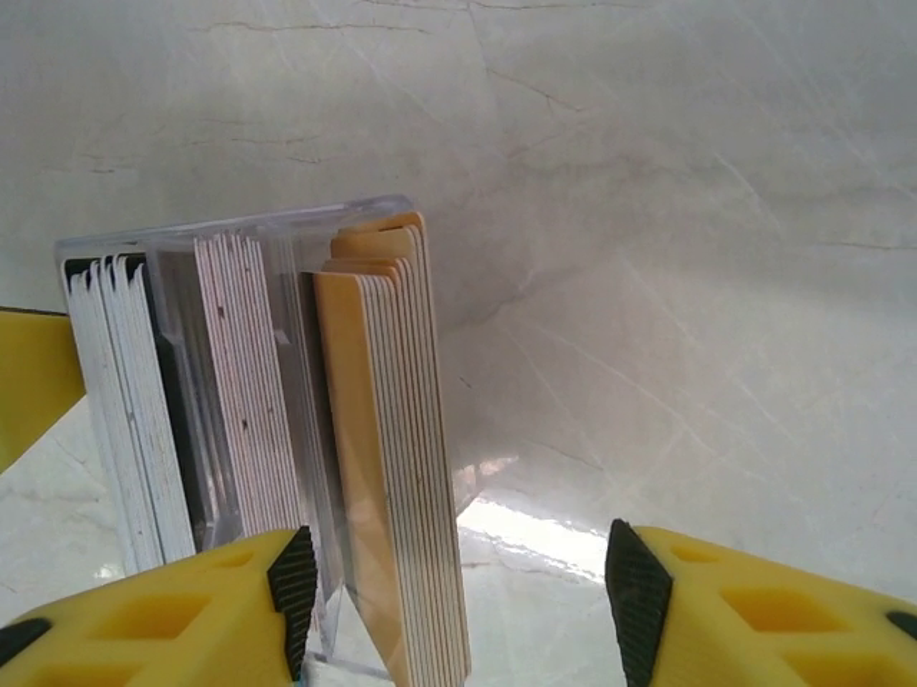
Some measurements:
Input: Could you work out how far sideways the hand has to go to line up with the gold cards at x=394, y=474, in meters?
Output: left: 0.011 meters
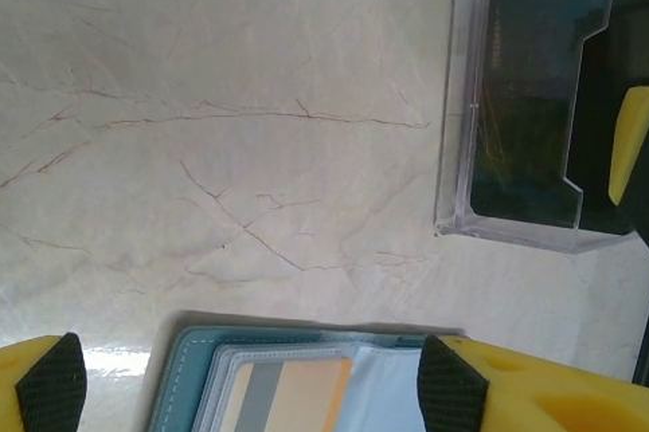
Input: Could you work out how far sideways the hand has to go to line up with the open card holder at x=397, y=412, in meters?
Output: right: 0.059 meters
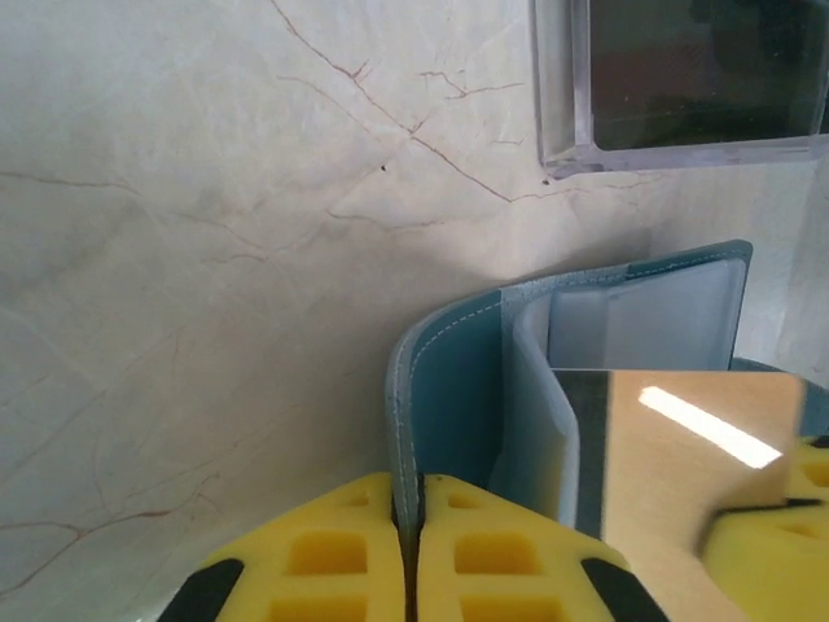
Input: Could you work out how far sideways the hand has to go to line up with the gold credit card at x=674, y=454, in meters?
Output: right: 0.056 meters
